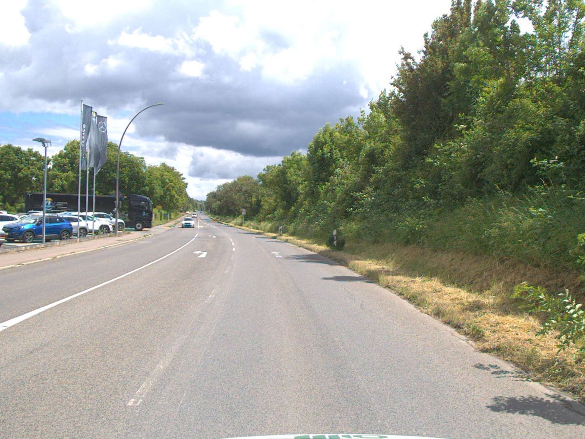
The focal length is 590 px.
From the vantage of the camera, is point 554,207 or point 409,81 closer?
point 554,207

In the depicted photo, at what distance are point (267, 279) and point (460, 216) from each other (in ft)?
17.0

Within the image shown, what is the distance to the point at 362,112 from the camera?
43360mm

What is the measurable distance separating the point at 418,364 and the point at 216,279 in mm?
9100

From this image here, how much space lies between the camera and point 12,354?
6.67m

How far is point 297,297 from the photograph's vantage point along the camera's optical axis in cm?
1134

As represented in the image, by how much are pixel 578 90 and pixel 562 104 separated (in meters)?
1.19

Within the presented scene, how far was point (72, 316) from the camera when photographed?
911 centimetres

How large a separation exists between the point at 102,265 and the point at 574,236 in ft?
49.3

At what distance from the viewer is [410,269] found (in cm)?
1584

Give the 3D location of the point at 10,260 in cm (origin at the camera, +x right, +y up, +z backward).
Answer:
(-983, -136, -2091)

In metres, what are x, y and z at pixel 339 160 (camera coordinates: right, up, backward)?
(4.11, 4.85, -50.91)

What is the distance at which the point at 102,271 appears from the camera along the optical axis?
17.4 m

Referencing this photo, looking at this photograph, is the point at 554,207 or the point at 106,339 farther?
the point at 554,207

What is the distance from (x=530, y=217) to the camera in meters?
10.7

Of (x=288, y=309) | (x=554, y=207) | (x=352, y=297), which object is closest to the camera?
(x=288, y=309)

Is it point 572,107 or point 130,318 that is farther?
point 572,107

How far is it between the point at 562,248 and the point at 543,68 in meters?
7.43

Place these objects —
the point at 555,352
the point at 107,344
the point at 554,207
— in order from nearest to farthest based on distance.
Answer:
the point at 555,352, the point at 107,344, the point at 554,207

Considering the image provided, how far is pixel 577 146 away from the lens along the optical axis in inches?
443

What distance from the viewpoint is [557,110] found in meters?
12.4

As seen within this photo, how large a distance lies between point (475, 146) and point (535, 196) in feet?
14.6

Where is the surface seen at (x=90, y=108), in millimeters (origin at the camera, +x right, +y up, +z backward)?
(-14457, 7529, -42623)
